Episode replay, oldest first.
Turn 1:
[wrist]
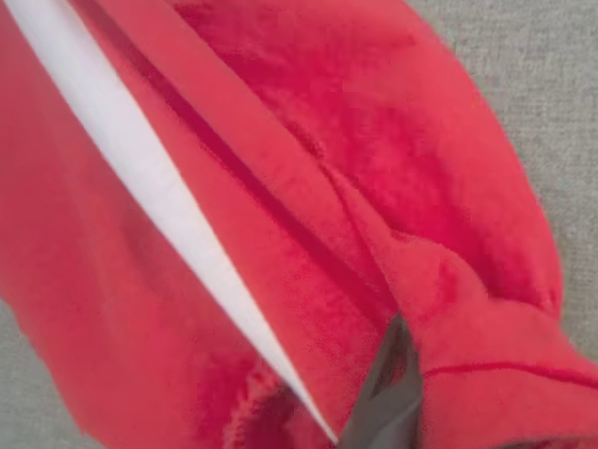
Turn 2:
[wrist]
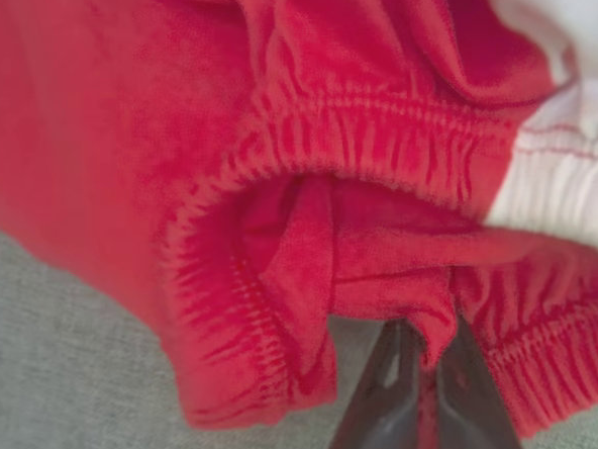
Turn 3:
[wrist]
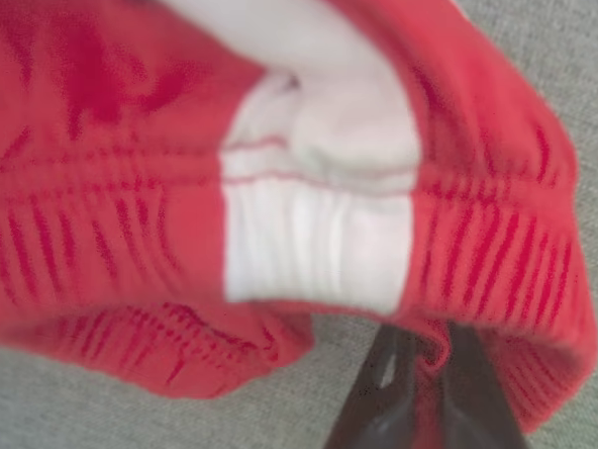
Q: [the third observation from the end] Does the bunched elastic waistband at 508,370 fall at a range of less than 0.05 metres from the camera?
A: no
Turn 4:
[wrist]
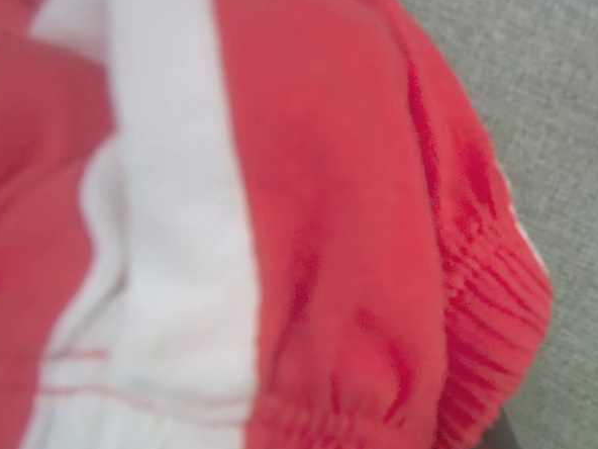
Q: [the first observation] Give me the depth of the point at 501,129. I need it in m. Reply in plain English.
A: The depth is 0.114 metres.
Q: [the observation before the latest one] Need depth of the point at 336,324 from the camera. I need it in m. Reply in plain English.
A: It's about 0.109 metres away.
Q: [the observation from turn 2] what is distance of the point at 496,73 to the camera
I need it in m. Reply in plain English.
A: Approximately 0.079 metres.
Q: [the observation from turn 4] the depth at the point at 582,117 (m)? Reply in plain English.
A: It's 0.084 metres away.
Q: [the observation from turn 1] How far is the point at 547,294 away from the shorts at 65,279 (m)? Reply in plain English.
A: They're about 0.147 metres apart.
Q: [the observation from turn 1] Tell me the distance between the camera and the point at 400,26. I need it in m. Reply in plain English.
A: It's about 0.131 metres away.
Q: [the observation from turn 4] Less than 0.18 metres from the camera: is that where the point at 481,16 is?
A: yes
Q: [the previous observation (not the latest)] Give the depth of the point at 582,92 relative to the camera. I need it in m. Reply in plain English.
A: Estimated at 0.093 metres.
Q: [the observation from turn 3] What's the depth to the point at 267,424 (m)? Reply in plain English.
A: Around 0.115 metres.
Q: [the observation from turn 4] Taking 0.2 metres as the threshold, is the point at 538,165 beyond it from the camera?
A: no
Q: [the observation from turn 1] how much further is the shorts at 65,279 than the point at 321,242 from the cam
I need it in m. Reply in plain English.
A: Roughly 0.055 metres.
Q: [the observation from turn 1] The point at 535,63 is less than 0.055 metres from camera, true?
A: no
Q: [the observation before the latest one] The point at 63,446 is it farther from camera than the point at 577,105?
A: yes
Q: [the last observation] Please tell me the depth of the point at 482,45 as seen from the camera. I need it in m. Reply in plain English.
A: Estimated at 0.092 metres.
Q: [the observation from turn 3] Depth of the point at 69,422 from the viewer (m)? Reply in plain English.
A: Looks like 0.131 metres.
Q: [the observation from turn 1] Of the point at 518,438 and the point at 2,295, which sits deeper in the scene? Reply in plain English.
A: Probably the point at 2,295.
